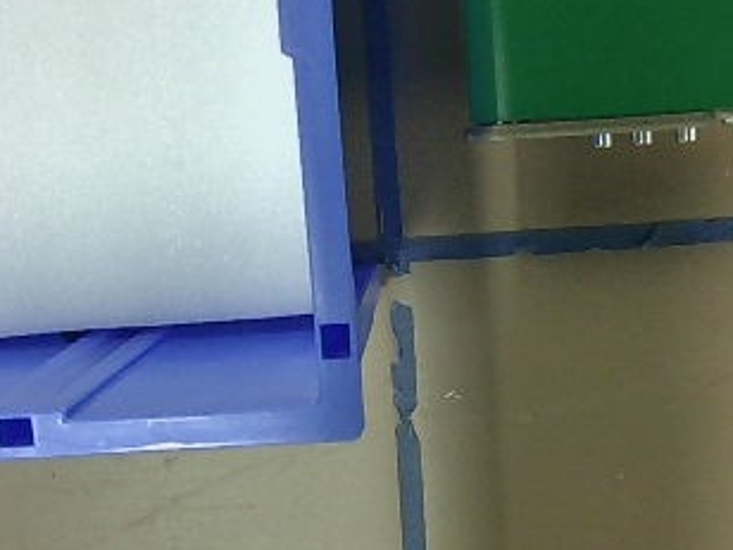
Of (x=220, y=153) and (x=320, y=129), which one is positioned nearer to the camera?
(x=320, y=129)

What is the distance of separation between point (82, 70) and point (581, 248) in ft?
0.670

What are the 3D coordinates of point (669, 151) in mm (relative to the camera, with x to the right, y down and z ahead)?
(120, -49, 435)

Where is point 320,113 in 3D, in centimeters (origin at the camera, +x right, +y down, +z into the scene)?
(-1.3, -4.5, 30.7)

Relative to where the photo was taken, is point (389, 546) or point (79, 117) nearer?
point (79, 117)

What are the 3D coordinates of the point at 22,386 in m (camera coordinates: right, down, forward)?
(-0.111, 0.036, 0.357)

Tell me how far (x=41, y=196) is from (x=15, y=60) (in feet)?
0.165

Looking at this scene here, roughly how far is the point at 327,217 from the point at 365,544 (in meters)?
0.203

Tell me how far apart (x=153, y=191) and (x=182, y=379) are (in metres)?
0.088

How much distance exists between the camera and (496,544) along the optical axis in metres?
0.462

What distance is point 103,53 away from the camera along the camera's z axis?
0.413 m

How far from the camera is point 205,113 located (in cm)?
41.3

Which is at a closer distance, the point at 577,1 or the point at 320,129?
the point at 320,129

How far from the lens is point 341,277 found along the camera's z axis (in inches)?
12.44

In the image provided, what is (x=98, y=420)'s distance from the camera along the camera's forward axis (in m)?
0.322

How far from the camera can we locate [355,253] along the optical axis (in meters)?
0.450

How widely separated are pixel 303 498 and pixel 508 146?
0.559ft

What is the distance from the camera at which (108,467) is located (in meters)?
0.470

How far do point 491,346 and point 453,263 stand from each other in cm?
3.8

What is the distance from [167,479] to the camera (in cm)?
46.8

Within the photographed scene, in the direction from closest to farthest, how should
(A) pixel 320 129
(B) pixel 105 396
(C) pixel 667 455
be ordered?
(A) pixel 320 129
(B) pixel 105 396
(C) pixel 667 455

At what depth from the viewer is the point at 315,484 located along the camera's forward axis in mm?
464

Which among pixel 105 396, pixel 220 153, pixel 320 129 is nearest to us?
pixel 320 129
